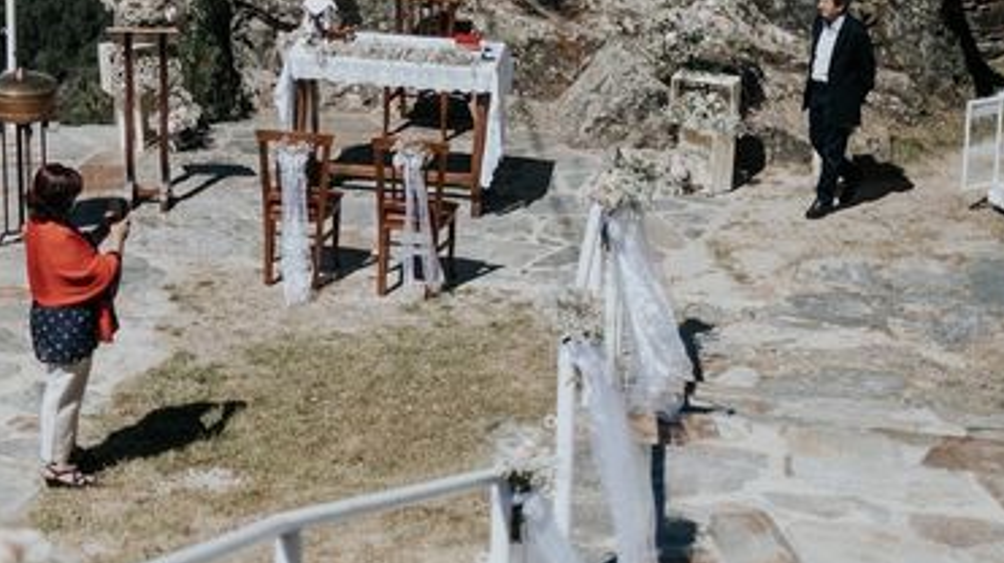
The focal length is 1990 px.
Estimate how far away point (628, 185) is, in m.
9.211
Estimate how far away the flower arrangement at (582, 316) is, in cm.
771.9
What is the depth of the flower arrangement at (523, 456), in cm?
597.3
